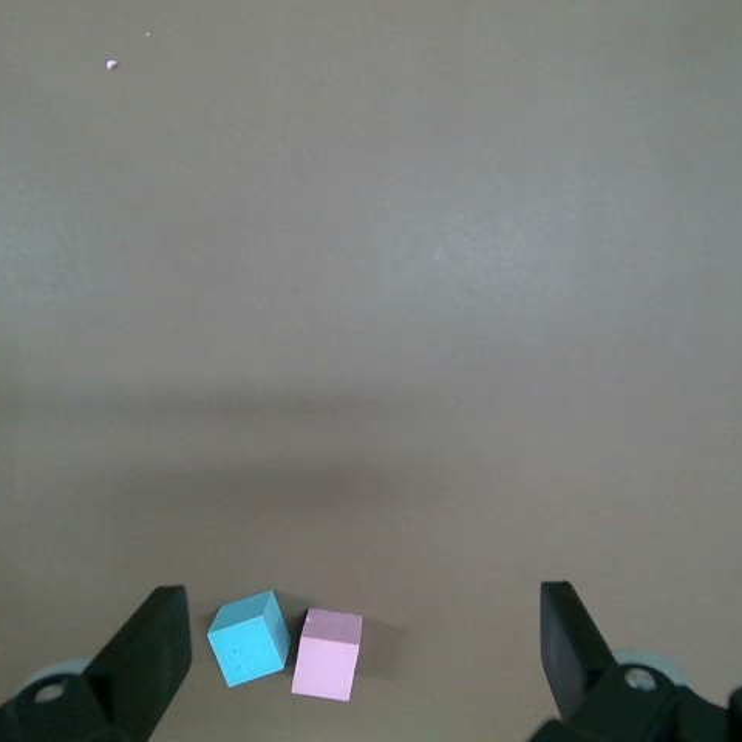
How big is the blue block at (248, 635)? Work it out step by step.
Actual span ~ 7.6 cm
Edges: (237, 602), (262, 675)
Span in the image = sqrt((262 - 237)**2 + (675 - 602)**2) = 77 px
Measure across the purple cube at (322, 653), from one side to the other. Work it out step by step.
Actual span ~ 5.9 cm
Edges: (298, 649), (356, 660)
Span in the image = sqrt((356 - 298)**2 + (660 - 649)**2) = 59 px
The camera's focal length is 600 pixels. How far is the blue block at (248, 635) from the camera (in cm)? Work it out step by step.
Distance = focal length * actual span / span in the image = 600 * 7.6 / 77 = 59.2 cm
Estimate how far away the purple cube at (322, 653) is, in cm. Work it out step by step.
Distance = focal length * actual span / span in the image = 600 * 5.9 / 59 = 60.0 cm
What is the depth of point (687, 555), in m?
0.646
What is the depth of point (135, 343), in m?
0.611
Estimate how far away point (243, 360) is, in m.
0.615
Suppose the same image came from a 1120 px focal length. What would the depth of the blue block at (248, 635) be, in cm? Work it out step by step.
Distance = focal length * actual span / span in the image = 1120 * 7.6 / 77 = 110.5 cm
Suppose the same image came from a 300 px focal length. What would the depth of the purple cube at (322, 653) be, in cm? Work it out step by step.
Distance = focal length * actual span / span in the image = 300 * 5.9 / 59 = 30.0 cm
